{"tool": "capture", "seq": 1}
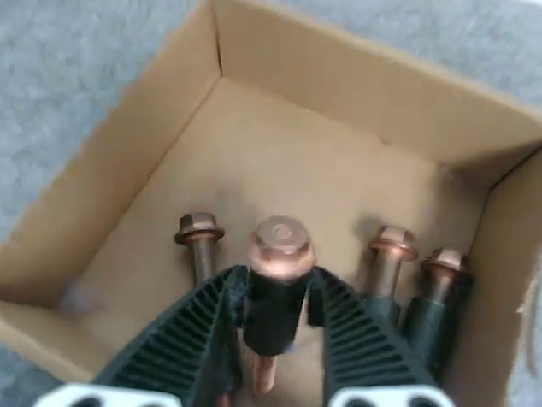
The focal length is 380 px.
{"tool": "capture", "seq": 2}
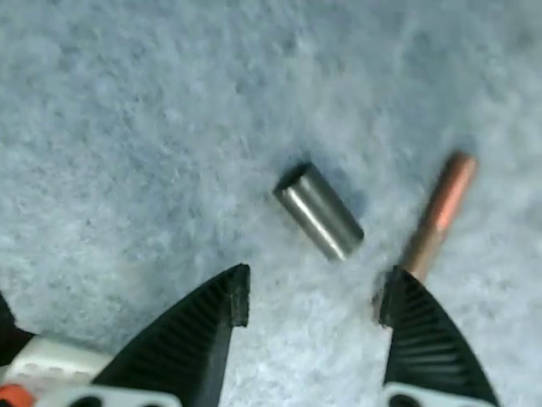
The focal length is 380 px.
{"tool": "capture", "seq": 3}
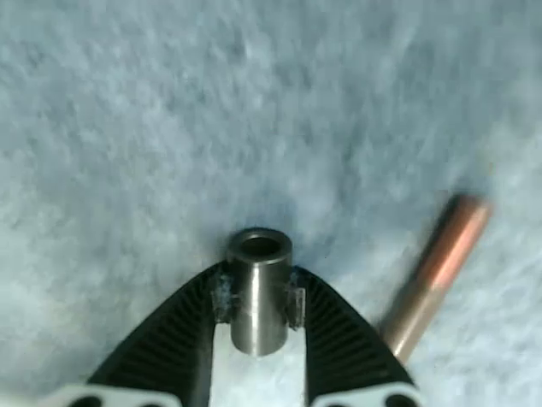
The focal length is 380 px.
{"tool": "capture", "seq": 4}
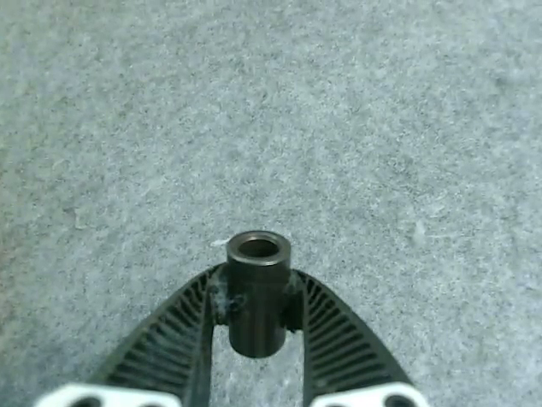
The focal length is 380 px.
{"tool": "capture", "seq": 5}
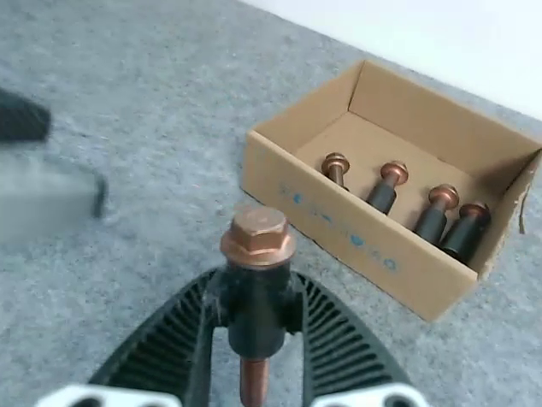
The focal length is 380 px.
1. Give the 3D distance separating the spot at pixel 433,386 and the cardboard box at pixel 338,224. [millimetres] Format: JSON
{"value_mm": 97}
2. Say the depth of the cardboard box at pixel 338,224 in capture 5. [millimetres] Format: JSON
{"value_mm": 225}
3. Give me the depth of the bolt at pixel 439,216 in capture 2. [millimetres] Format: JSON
{"value_mm": 138}
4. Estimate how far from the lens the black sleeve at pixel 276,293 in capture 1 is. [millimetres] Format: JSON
{"value_mm": 105}
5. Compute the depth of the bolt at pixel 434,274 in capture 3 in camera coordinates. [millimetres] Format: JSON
{"value_mm": 126}
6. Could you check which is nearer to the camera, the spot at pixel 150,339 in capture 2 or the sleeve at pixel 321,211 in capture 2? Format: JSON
{"value": "spot at pixel 150,339 in capture 2"}
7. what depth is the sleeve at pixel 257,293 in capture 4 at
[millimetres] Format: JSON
{"value_mm": 109}
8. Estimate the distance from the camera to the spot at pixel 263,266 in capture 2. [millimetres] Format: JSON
{"value_mm": 161}
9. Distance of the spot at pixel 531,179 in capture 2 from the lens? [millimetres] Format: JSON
{"value_mm": 139}
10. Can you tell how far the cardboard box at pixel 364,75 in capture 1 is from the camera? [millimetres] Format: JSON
{"value_mm": 163}
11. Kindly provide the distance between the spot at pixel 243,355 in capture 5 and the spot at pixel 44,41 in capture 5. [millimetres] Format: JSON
{"value_mm": 399}
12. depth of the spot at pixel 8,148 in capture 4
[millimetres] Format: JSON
{"value_mm": 270}
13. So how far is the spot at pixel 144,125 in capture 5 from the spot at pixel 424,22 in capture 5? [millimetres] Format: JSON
{"value_mm": 302}
